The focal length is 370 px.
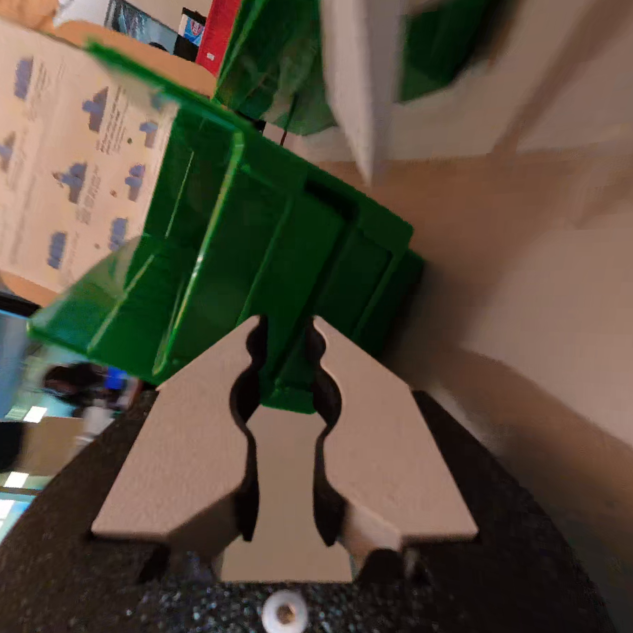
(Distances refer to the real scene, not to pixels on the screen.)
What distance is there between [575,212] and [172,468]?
0.143 metres

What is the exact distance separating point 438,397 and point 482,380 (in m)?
0.020

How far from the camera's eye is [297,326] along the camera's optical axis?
161mm

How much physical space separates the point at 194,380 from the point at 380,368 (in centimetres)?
5.1

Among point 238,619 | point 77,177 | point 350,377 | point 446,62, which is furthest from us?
point 77,177

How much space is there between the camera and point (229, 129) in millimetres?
123

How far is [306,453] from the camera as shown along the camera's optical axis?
22.0cm

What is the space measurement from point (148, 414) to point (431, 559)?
6.6 centimetres

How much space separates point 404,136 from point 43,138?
0.460 metres

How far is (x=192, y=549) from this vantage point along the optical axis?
59mm

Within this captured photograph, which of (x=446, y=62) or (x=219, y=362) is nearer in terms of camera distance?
(x=219, y=362)

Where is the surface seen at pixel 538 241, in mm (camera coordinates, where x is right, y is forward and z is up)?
(76, 141, 24)

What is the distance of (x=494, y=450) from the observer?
0.409ft

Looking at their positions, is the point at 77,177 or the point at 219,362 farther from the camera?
the point at 77,177

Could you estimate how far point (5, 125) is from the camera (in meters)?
0.471

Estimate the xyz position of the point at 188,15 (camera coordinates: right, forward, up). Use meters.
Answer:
(-0.635, 1.961, 1.427)

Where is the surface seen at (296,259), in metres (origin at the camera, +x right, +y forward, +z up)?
(-0.009, 0.148, 0.020)

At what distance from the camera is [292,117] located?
1.255 ft

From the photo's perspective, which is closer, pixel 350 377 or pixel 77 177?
pixel 350 377

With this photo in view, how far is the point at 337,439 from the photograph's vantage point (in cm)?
8.0

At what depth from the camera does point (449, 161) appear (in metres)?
0.199

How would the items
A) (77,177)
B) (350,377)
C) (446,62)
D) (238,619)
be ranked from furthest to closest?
1. (77,177)
2. (446,62)
3. (350,377)
4. (238,619)

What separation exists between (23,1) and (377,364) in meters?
7.411
